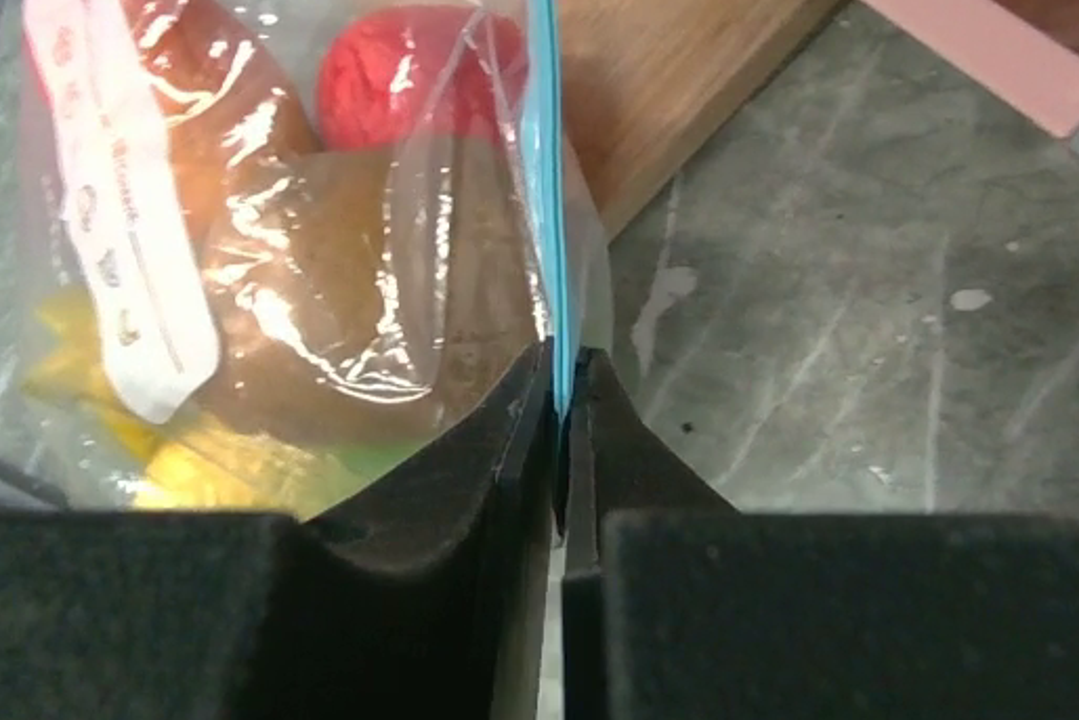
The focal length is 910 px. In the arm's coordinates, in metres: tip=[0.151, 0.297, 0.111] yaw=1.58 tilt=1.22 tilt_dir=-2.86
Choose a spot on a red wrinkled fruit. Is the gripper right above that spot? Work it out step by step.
Red wrinkled fruit: pixel (425, 66)
Spot straight below the gripper: (814, 411)
Gap right in the picture ≈ -0.054 m
Gap up in the picture ≈ 0.076 m
Picture right, in the arm's axes = (cos(yaw), sin(yaw)) = (cos(1.58), sin(1.58)) = (-0.009, 1.000)
Picture up, in the arm's axes = (-sin(yaw), cos(yaw)) = (-1.000, -0.009)
Move = gap right × picture right + gap up × picture up = -0.054 × (-0.009, 1.000) + 0.076 × (-1.000, -0.009) = (-0.076, -0.055) m
New position = tip + move = (0.151, 0.297) + (-0.076, -0.055) = (0.075, 0.242) m
Length of the move = √((-0.076)² + (-0.055)²) = 0.094 m
Lined up (within 0.02 m)? 0.094 ≥ 0.02, so no
